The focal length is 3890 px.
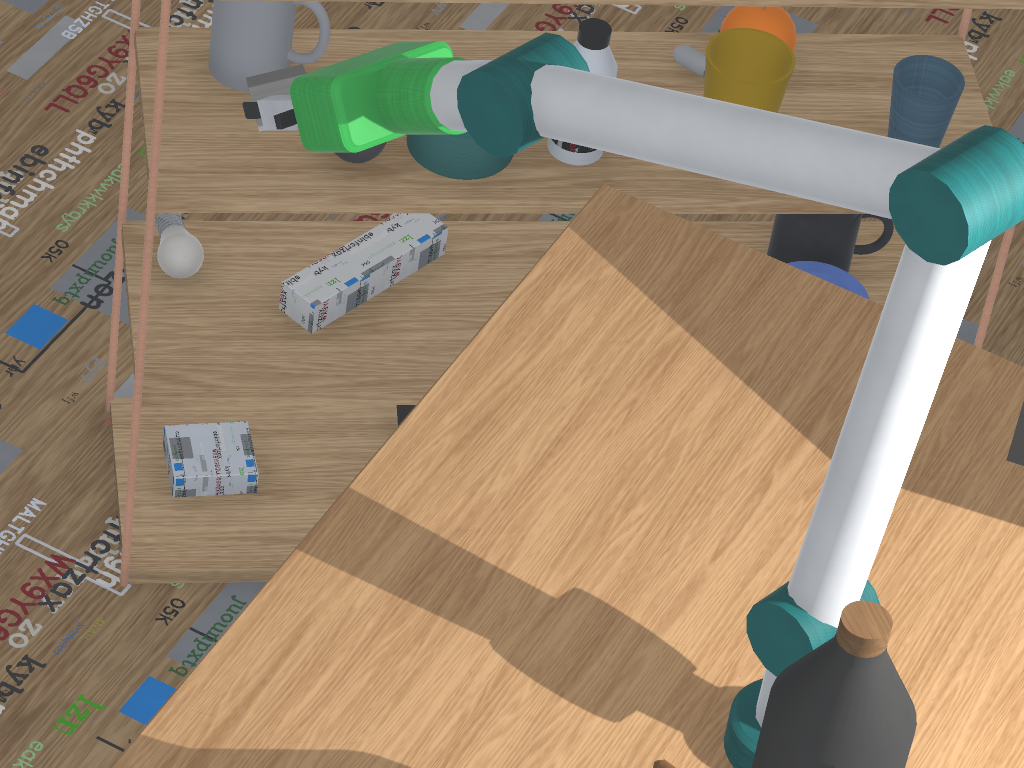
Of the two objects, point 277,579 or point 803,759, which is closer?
point 803,759

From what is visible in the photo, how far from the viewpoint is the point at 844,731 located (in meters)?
2.240

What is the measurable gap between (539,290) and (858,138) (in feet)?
2.131

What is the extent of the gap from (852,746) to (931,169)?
33.9cm

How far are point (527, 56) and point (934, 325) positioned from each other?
33.9 centimetres

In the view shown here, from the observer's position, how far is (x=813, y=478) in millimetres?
2751

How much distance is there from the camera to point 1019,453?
8.541ft

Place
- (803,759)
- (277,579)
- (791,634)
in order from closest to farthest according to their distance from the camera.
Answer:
(803,759), (791,634), (277,579)

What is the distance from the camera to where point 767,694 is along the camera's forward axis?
2507 mm

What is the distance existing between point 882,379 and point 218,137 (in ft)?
4.495

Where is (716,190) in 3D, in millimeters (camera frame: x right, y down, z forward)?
(188, -178, 3579)

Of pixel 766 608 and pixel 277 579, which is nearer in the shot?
pixel 766 608

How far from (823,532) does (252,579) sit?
4.992ft

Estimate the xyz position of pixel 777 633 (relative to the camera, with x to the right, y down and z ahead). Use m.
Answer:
(0.167, 0.157, 2.453)

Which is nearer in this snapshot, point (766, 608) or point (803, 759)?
point (803, 759)

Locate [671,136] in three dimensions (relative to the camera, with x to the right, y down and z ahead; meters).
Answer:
(0.095, -0.148, 2.325)

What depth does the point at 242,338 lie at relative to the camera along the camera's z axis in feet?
12.190

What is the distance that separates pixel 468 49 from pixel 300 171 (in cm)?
25.0

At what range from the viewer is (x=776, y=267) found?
2.911 meters

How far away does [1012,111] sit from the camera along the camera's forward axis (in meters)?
4.528

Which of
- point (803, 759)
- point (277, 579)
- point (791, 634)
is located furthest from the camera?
point (277, 579)

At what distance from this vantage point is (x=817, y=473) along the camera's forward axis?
2755 millimetres

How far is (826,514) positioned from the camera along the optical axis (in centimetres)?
238.1
